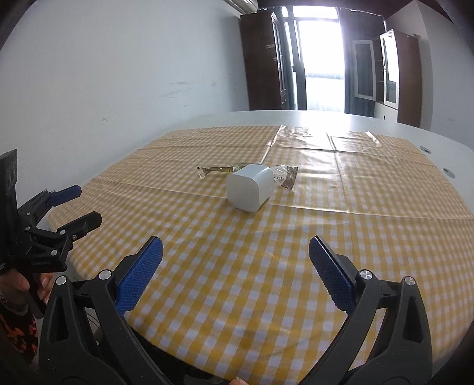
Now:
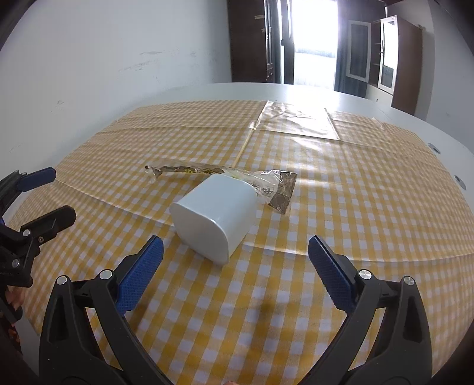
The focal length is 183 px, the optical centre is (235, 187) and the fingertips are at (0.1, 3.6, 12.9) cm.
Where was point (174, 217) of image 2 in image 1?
[228, 184]
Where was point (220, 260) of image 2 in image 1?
[253, 210]
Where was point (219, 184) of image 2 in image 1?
[253, 168]
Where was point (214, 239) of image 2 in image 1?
[252, 191]
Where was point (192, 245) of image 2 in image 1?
[236, 205]
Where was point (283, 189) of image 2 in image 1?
[290, 176]
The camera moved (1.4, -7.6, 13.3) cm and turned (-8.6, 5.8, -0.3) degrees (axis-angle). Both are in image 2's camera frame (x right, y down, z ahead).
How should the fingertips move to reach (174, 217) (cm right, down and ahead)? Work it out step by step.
Same point in image 1: (228, 184)
Lens distortion: small
Without the rotation = (228, 184) rotated by (8.6, -5.8, 0.3) degrees = (209, 156)
Disparity in y = 156 - 217 = -61 px
Pixels from centre = 156 - 187 = -31 px
Depth = (focal length * move down - pixels from centre * move ahead) / disparity = (183 * (-7.6) - (-31) * 13.3) / (-61) = (-1390.8 - (-412.3)) / (-61) = -978.5 / (-61) = 16.0 cm
Right of the camera: about -5.6 cm
Down from the camera: about 2.7 cm
From the fingertips = (right, down, depth) - fingertips = (-5.6, 2.7, 16.0) - (0.1, 3.6, 12.9) = (-5.7, -0.9, 3.1) cm
Would the fingertips close on that exact spot? no
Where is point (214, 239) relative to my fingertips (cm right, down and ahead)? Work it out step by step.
Same point in image 1: (252, 191)
Lens distortion: small
Without the rotation = (252, 191) rotated by (8.6, -5.8, 0.3) degrees = (234, 163)
Disparity in y = 163 - 239 = -76 px
Pixels from centre = 163 - 187 = -24 px
Depth = (focal length * move down - pixels from centre * move ahead) / disparity = (183 * (-7.6) - (-24) * 13.3) / (-76) = (-1390.8 - (-319.2)) / (-76) = -1071.6 / (-76) = 14.1 cm
Right of the camera = (x - centre x) * depth / focal length = (214 - 235) * 14.1 / 183 = -1.6 cm
Down from the camera = (y - centre y) * depth / focal length = (239 - 187) * 14.1 / 183 = 4.0 cm
From the fingertips = (right, down, depth) - fingertips = (-1.6, 4.0, 14.1) - (0.1, 3.6, 12.9) = (-1.7, 0.4, 1.2) cm
Would the fingertips close on that exact spot? maybe
